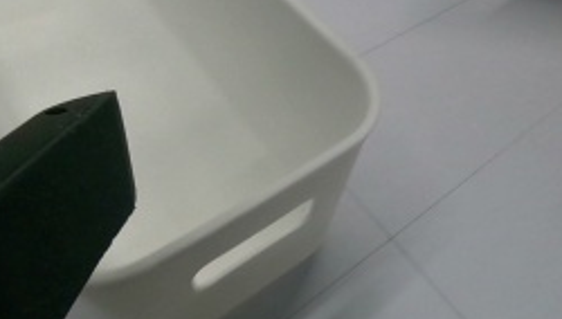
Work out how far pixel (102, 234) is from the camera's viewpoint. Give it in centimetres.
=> ~8.6 centimetres
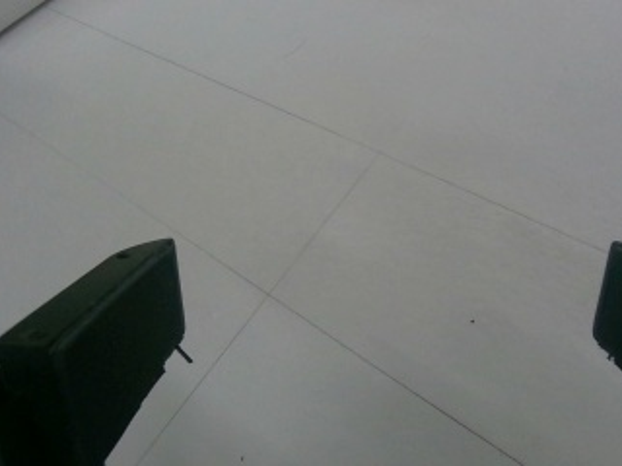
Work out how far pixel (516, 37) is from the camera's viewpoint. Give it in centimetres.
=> ~23.8 centimetres
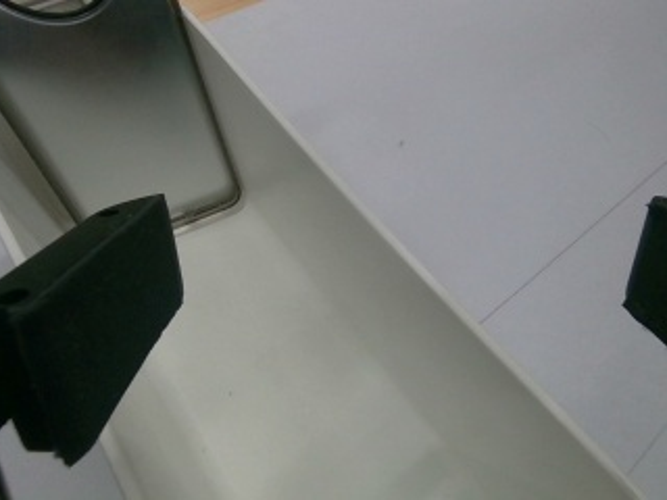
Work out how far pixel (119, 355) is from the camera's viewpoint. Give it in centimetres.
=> ~7.4 centimetres
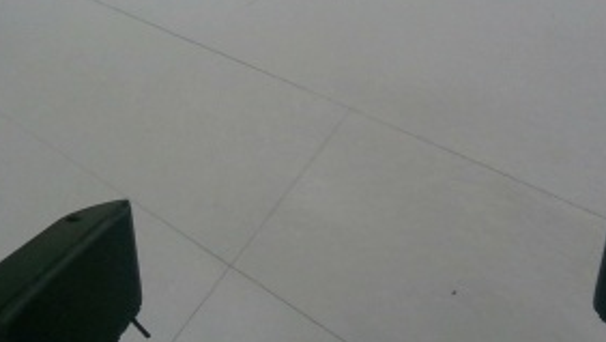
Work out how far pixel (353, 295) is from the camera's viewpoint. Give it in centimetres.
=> ~18.0 centimetres
